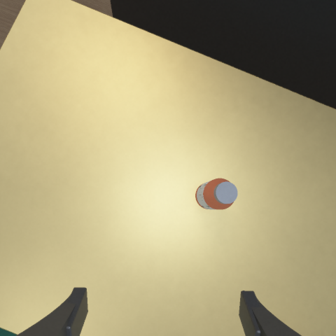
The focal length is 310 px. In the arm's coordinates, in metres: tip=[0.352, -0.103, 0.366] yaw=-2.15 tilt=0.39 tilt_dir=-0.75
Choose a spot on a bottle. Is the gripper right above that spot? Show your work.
Bottle: at (216, 195)
Spot straight below the gripper: (149, 235)
Error right in the image ≈ 0.087 m
Error up in the image ≈ 0.065 m
Image right, in the arm's axes = (cos(yaw), sin(yaw)) = (cos(-2.15), sin(-2.15)) = (-0.547, -0.837)
Image up, in the arm's axes = (-sin(yaw), cos(yaw)) = (0.837, -0.547)
Move = error right × image right + error up × image up = 0.087 × (-0.547, -0.837) + 0.065 × (0.837, -0.547) = (0.007, -0.108) m
Target = tip + move = (0.352, -0.103) + (0.007, -0.108) = (0.359, -0.211) m
Length of the move = √(0.007² + (-0.108)²) = 0.108 m
Lined up (within 0.02 m)? 0.108 ≥ 0.02, so no
